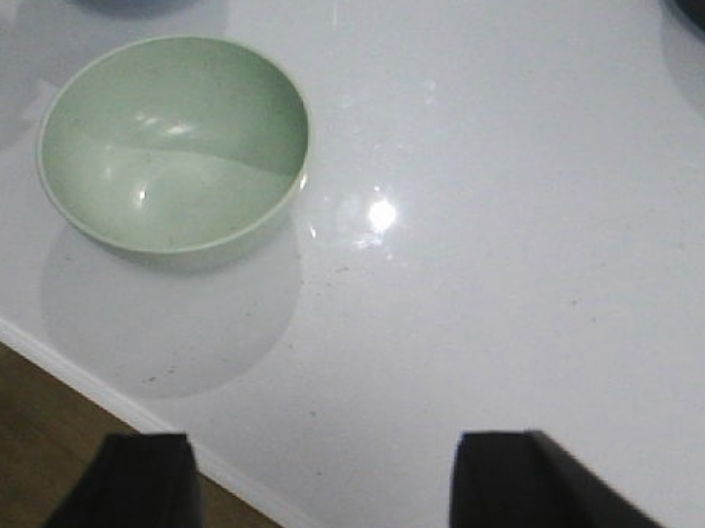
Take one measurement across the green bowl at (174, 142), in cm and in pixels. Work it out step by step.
True size ≈ 13.1 cm
Edges: (39, 146), (307, 146)
Size in pixels = 307 − 39 = 268 px
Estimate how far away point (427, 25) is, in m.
0.487
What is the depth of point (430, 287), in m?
0.398
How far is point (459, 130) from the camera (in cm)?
44.7
